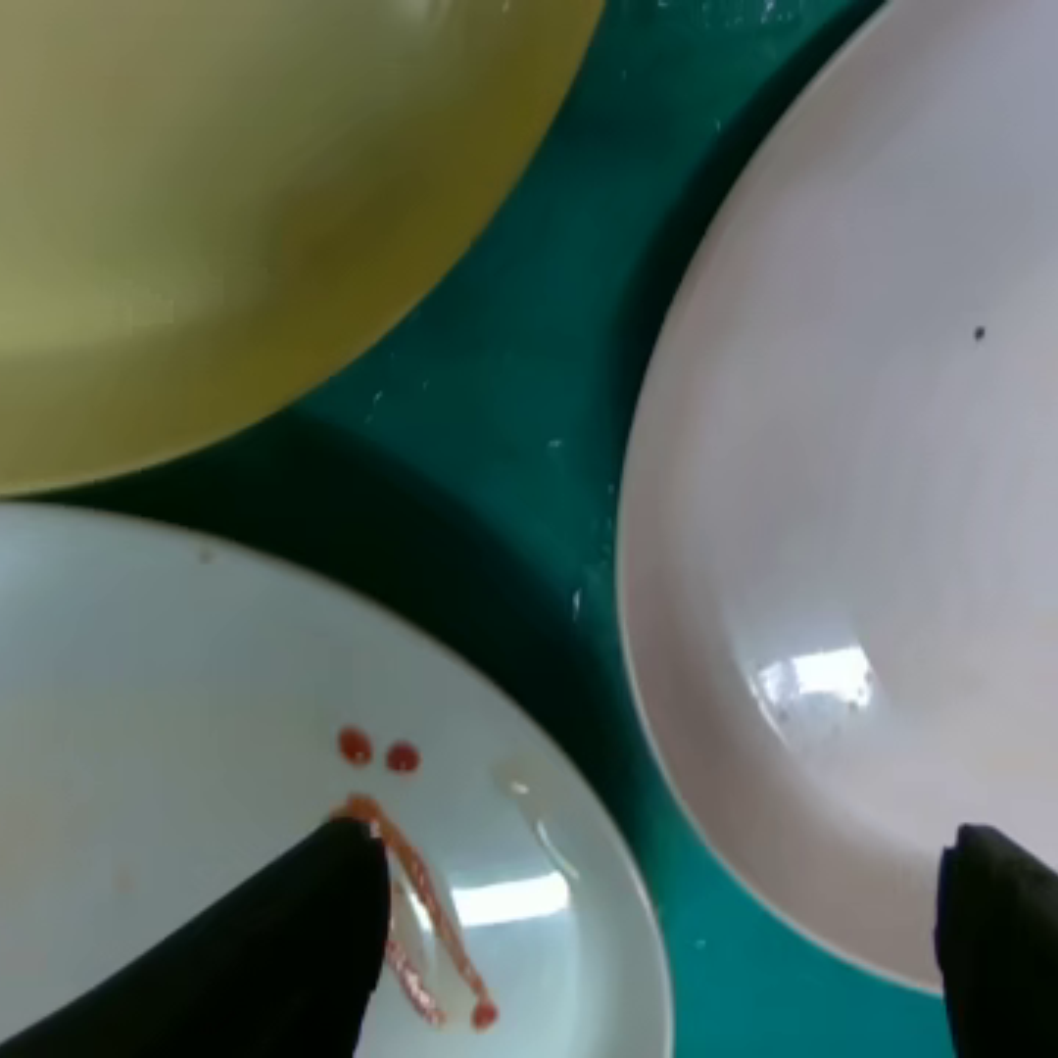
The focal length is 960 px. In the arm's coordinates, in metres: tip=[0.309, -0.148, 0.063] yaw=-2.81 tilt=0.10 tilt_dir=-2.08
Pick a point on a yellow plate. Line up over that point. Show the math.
Yellow plate: at (74, 207)
Where the gripper would land: (632, 634)
Offset right in the picture ≈ -0.072 m
Offset up in the picture ≈ 0.059 m
Picture right, in the arm's axes = (cos(yaw), sin(yaw)) = (cos(-2.81), sin(-2.81)) = (-0.946, -0.326)
Picture up, in the arm's axes = (-sin(yaw), cos(yaw)) = (0.326, -0.946)
Move = offset right * picture right + offset up * picture up = -0.072 * (-0.946, -0.326) + 0.059 * (0.326, -0.946) = (0.087, -0.032) m
Target = tip + move = (0.309, -0.148) + (0.087, -0.032) = (0.396, -0.180) m
Distance to move = sqrt(0.087^2 + (-0.032)^2) = 0.093 m
Lined up already (within 0.02 m)? 0.093 >= 0.02, so no
